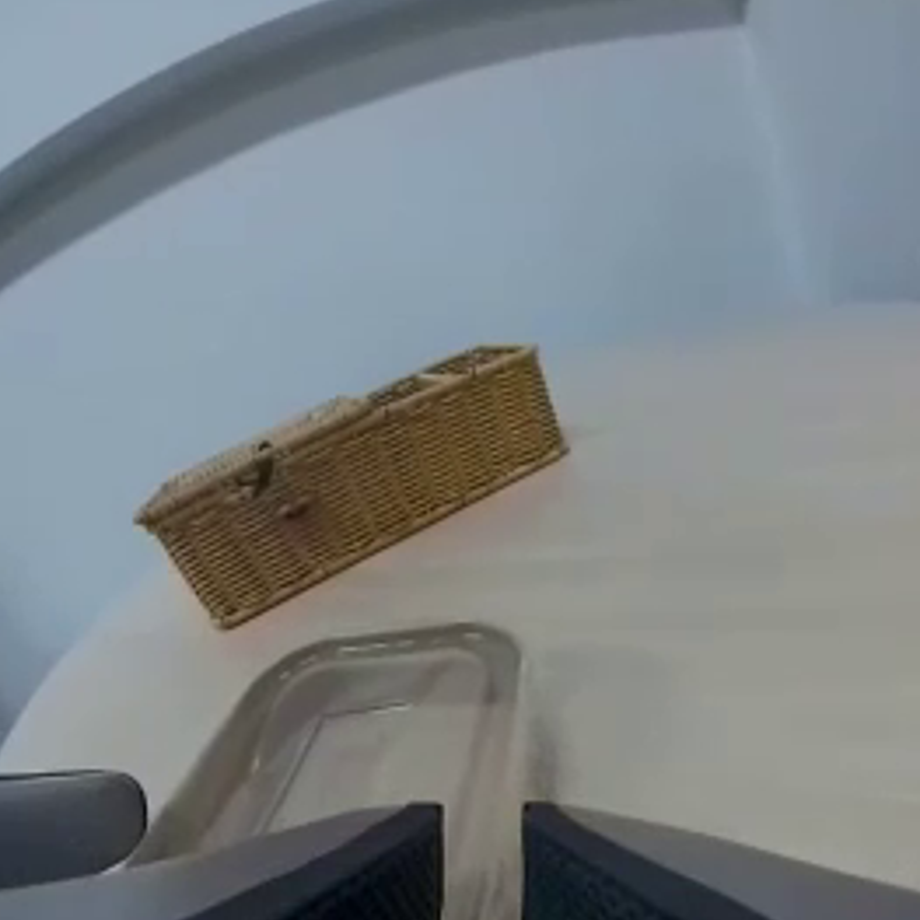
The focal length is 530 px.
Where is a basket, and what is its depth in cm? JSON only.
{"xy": [358, 480], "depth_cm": 34.4}
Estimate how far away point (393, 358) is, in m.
1.052
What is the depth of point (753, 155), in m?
0.976
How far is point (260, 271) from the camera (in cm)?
93.3
